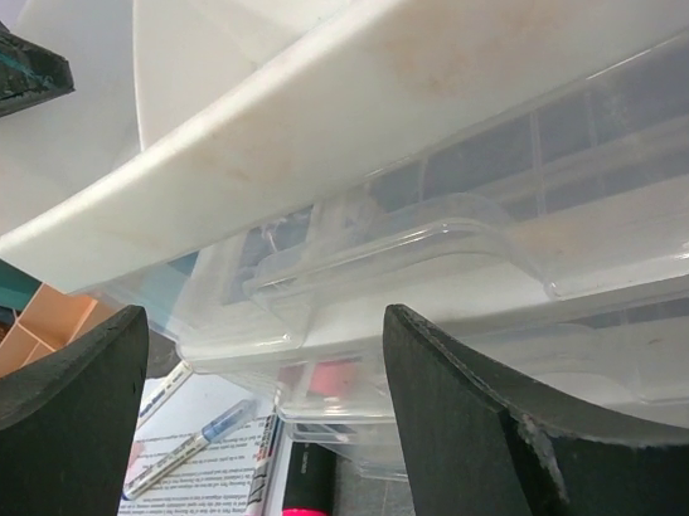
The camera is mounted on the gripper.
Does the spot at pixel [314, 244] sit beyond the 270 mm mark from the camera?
no

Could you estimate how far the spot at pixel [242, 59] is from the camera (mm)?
Somewhere near 158 mm.

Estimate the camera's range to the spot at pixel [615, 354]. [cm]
Approximately 17.0 cm.

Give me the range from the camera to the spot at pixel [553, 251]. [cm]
Roughly 13.8 cm.

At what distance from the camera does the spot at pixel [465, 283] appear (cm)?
The camera is 15.6 cm from the spot at pixel [465, 283].

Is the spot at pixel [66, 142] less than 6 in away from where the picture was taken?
no

